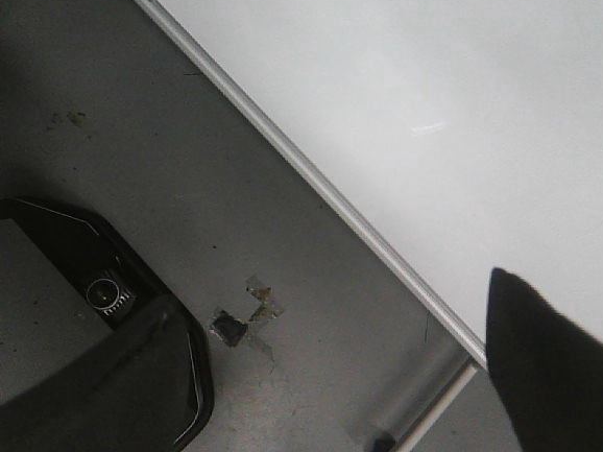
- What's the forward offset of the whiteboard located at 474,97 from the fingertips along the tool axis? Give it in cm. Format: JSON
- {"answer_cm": 21.8}
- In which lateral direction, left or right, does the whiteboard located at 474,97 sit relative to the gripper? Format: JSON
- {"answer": "right"}
